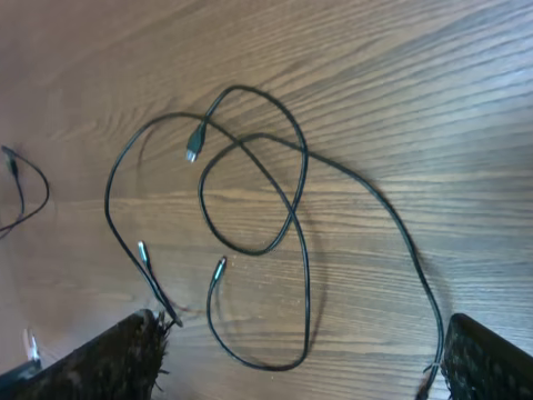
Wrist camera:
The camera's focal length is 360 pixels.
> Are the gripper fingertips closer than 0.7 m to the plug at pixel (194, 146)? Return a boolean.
True
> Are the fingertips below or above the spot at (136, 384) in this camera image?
Above
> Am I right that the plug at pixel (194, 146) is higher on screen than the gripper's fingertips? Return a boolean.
True
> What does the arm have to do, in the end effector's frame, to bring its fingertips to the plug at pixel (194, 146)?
Left 0.139 m, down 0.051 m and forward 0.346 m
